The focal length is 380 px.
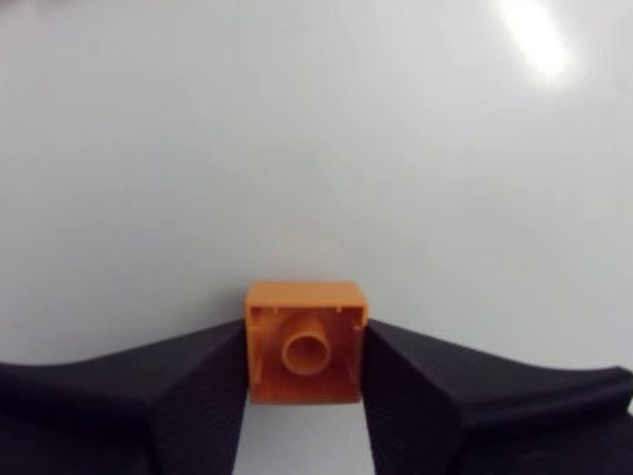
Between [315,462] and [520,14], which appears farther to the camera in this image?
[315,462]

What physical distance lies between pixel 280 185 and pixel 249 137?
0.019 meters

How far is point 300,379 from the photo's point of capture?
10.0 centimetres

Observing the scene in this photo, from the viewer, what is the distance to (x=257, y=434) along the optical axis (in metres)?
0.136

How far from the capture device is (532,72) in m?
0.121

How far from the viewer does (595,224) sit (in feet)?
0.434

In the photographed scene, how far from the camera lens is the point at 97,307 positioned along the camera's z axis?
12.4 cm

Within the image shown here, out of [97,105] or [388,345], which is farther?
[97,105]

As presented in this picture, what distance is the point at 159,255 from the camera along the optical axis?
12.3 centimetres

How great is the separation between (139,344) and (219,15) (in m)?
0.123

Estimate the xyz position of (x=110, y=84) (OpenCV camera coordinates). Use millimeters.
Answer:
(-73, -55, 113)

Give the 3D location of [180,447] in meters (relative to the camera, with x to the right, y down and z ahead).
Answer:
(-0.020, 0.032, 0.049)

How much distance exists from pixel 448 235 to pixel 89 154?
0.132m

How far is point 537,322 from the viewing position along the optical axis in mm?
137

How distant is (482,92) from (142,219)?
0.425 feet

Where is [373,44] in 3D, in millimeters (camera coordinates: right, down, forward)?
(20, -66, 117)

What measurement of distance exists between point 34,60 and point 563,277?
0.776 ft

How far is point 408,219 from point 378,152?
25 millimetres

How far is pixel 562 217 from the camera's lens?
0.131 metres

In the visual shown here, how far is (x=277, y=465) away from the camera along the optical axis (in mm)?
140
